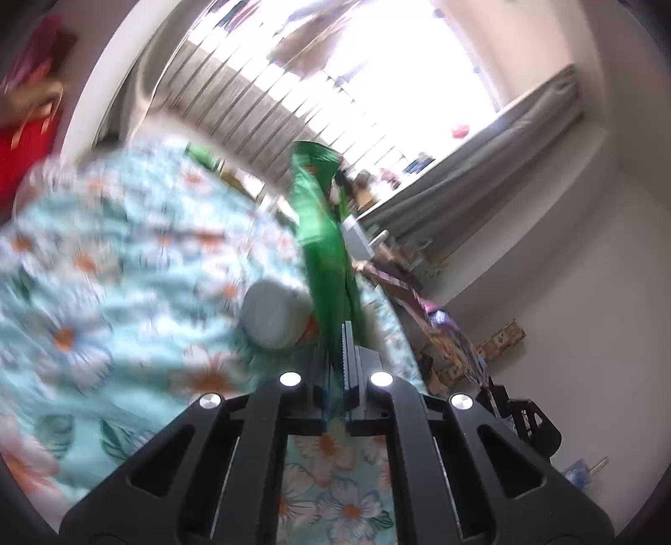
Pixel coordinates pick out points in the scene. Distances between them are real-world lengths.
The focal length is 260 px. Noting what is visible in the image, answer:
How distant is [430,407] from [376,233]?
138.9cm

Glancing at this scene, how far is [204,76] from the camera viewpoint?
1.43m

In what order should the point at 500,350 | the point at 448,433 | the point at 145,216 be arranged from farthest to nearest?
the point at 500,350, the point at 145,216, the point at 448,433

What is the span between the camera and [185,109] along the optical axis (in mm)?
1558

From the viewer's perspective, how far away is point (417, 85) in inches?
77.03

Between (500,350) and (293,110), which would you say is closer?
(500,350)

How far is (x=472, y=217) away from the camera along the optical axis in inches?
61.95

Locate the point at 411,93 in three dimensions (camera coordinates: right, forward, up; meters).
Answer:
(0.717, 2.007, 1.691)

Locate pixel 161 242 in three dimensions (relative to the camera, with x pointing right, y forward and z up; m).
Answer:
(-0.170, 0.206, 0.024)

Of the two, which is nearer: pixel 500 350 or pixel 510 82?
pixel 500 350

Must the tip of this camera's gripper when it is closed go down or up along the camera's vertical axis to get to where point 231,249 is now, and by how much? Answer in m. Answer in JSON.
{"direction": "up", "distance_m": 0.056}

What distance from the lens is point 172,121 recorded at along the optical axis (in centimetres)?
145.1

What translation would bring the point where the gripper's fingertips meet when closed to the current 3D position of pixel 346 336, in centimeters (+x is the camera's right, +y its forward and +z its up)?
(0.4, -2.5, 0.6)

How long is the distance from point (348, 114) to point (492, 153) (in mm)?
1299

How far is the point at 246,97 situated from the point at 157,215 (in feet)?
6.66

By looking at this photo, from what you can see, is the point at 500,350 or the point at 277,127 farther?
the point at 277,127

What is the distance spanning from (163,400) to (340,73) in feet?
8.00

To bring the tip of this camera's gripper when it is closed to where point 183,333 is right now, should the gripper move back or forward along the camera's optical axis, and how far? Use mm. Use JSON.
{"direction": "forward", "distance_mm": 40}

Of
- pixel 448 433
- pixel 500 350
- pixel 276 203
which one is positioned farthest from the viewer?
pixel 500 350

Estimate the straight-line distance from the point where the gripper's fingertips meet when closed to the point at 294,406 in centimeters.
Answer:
6.2

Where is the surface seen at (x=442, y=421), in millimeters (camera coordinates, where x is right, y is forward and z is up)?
(33, 65, -48)

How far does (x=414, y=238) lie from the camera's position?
1591 mm

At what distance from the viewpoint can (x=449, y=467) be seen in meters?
0.05

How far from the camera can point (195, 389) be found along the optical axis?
14.7 cm

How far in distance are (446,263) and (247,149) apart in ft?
6.05

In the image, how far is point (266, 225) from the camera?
1.298ft

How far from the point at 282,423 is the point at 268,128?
226.7 cm
